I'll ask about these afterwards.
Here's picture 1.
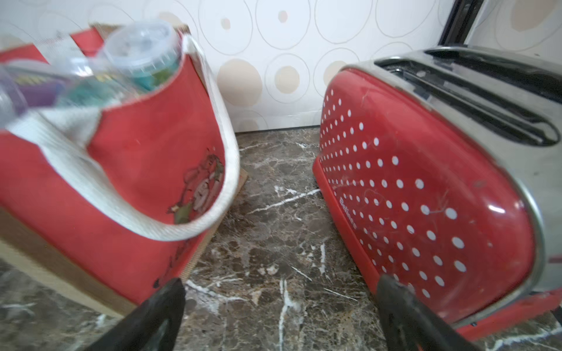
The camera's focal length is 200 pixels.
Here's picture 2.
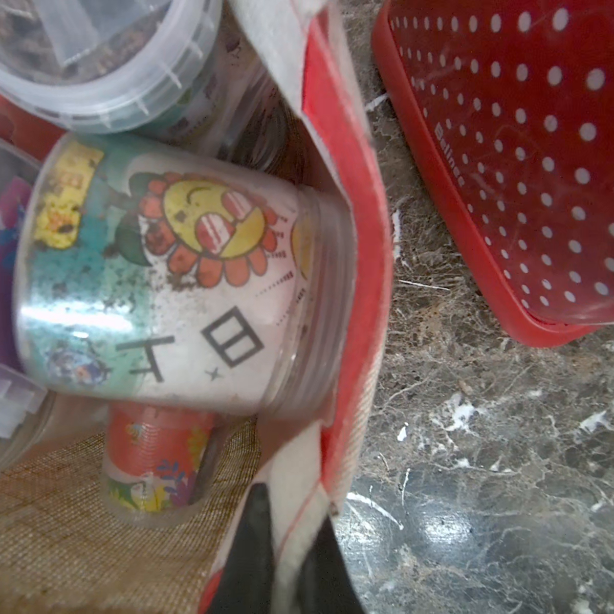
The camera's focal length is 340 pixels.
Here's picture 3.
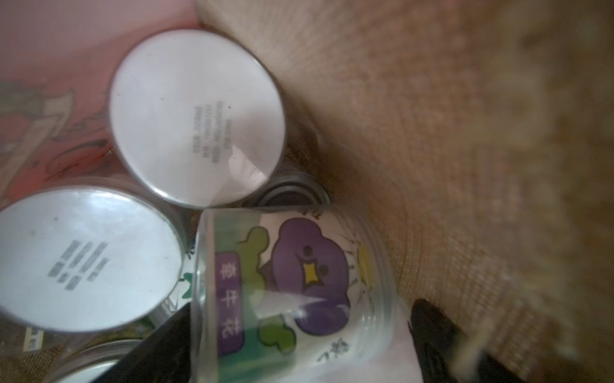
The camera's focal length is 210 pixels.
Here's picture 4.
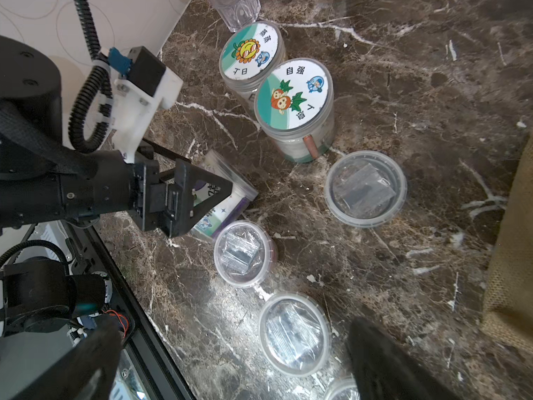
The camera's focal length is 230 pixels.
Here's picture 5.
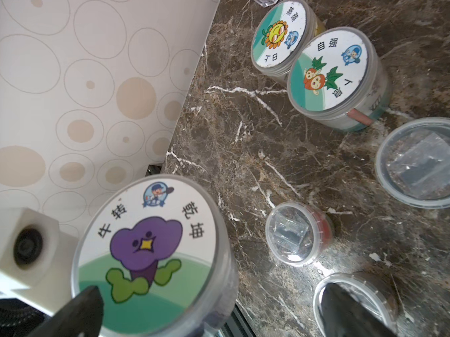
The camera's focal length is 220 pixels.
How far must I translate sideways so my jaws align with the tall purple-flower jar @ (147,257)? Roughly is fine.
left by 4 cm
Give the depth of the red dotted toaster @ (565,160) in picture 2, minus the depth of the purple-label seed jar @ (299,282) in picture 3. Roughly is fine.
6 cm
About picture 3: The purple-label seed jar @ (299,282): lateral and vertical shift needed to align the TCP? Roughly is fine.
left by 0 cm, up by 2 cm
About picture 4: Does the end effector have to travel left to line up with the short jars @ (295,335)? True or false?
false
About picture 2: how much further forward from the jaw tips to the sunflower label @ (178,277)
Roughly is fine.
2 cm
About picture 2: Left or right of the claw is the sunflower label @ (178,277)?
left
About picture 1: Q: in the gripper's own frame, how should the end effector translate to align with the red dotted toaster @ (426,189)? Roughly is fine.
right by 10 cm, up by 2 cm
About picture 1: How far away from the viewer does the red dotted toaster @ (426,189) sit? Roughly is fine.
13 cm
